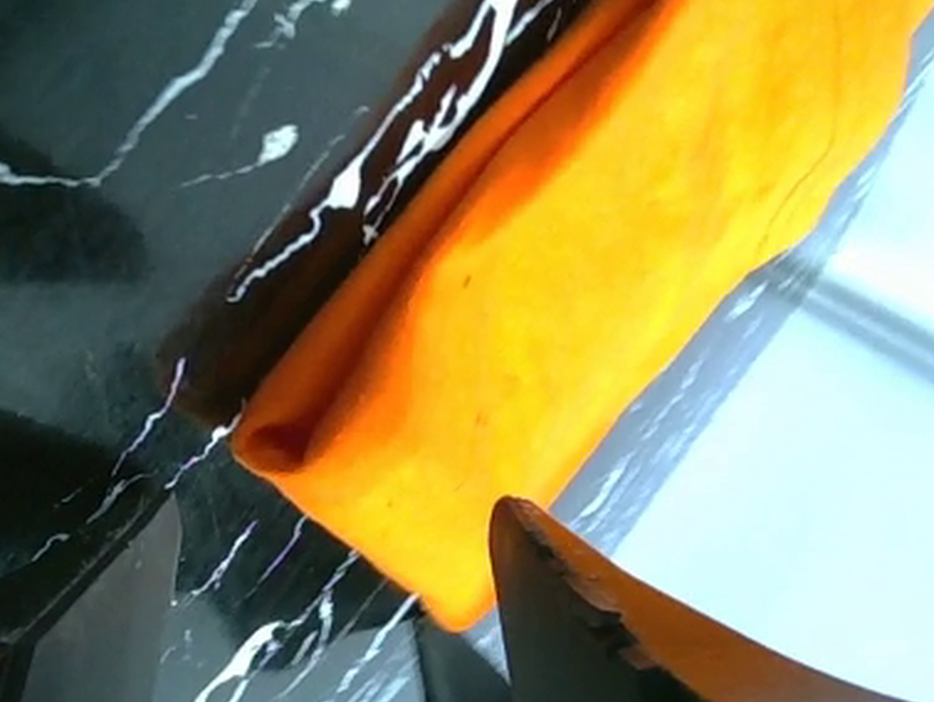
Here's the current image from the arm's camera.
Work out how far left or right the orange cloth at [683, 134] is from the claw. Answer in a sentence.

In the left-right direction, the orange cloth at [683, 134] is displaced from the claw by 3.0 inches right.

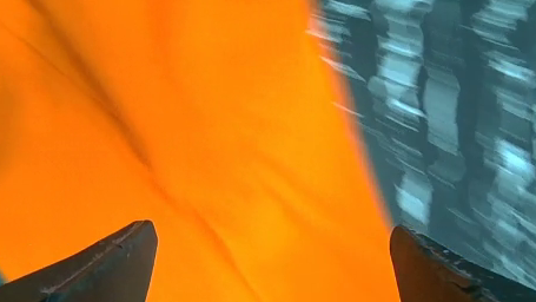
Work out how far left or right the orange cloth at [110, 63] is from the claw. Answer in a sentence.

In the left-right direction, the orange cloth at [110, 63] is displaced from the claw by 3.0 inches left.

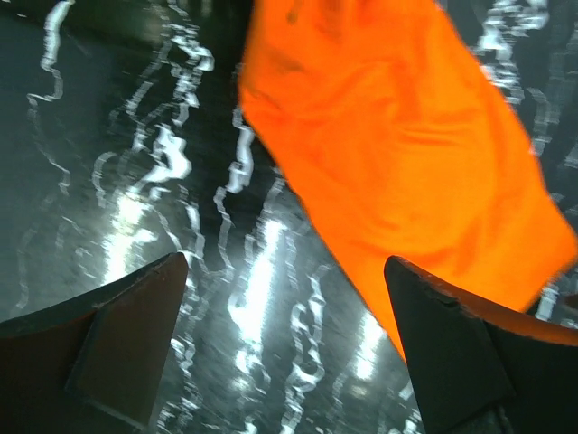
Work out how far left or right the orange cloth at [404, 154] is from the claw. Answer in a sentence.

In the left-right direction, the orange cloth at [404, 154] is displaced from the claw by 3.9 inches right.

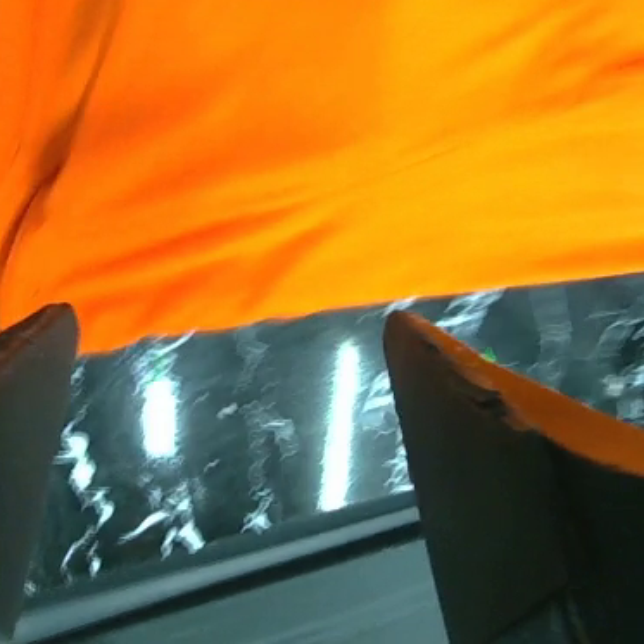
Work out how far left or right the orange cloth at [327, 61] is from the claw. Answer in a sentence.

In the left-right direction, the orange cloth at [327, 61] is displaced from the claw by 1.2 inches right.

